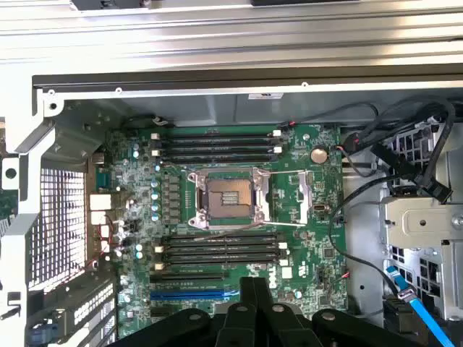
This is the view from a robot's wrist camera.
distance from camera to the green motherboard located at <289, 217> ... 36 cm.
camera-to-spot at <424, 334> distance ... 27 cm.
camera depth of the spot at <384, 68> ... 21 cm.
the spot at <382, 188> depth ... 37 cm.
the spot at <31, 166> observed depth ... 22 cm.
the green motherboard located at <289, 217> → the spot at <245, 145> length ... 11 cm.
